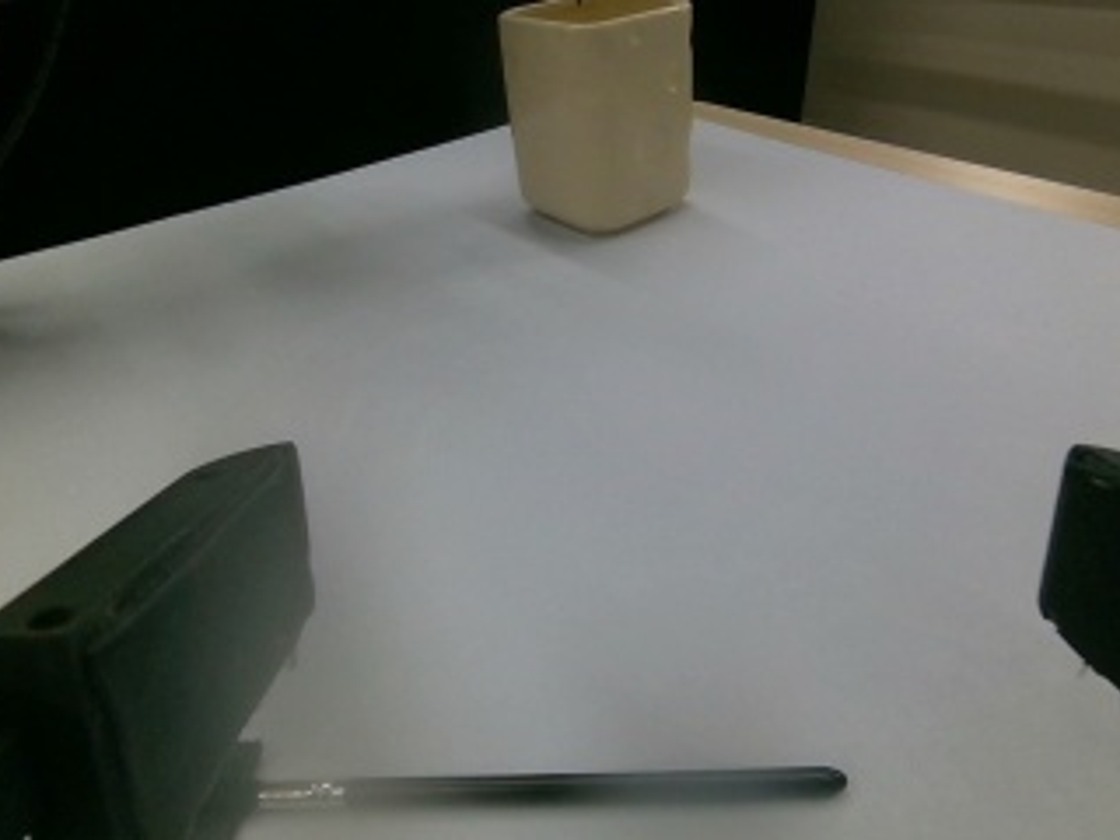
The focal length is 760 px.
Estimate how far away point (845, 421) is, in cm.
27.8
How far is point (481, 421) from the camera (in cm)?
29.6
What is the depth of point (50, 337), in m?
0.385
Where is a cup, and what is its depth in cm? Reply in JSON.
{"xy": [596, 54], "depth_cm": 36.6}
